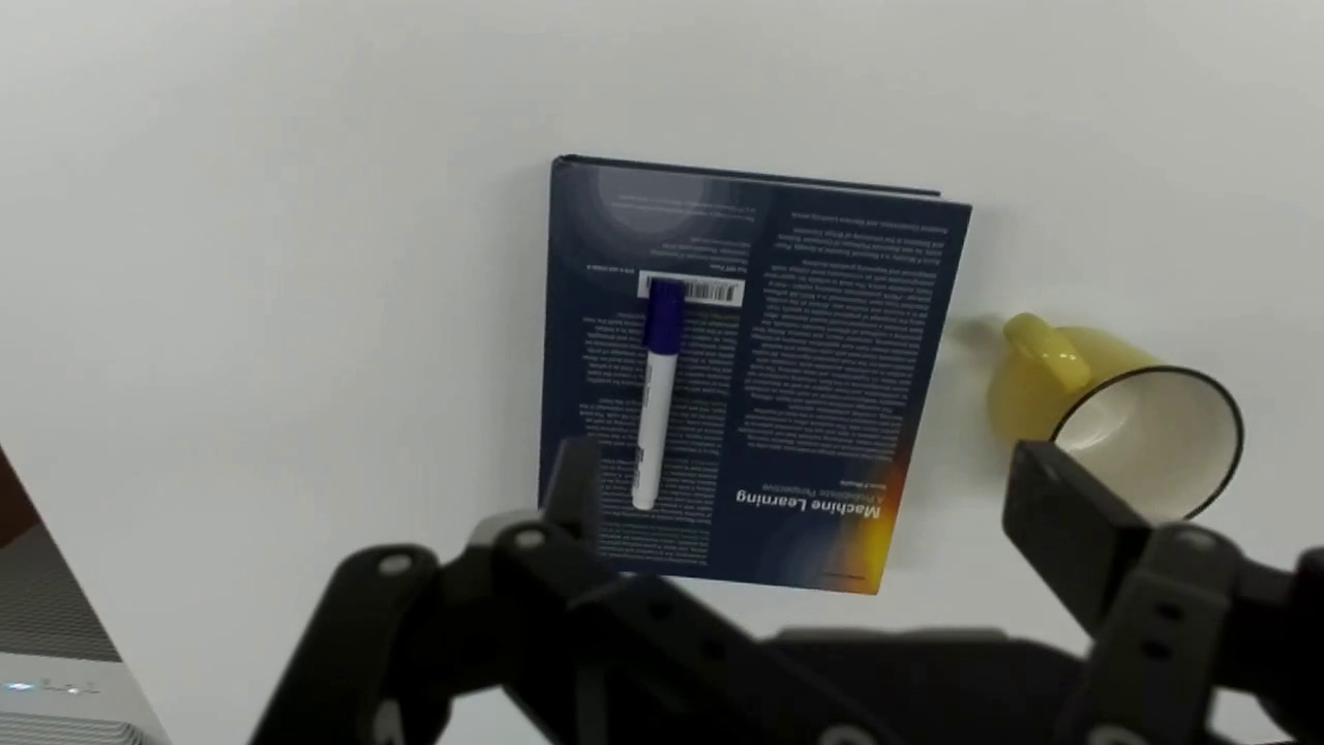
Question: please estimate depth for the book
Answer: From the lens, the book is about 16.3 inches away.

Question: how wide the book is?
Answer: Side to side, the width of the book is about 8.3 inches.

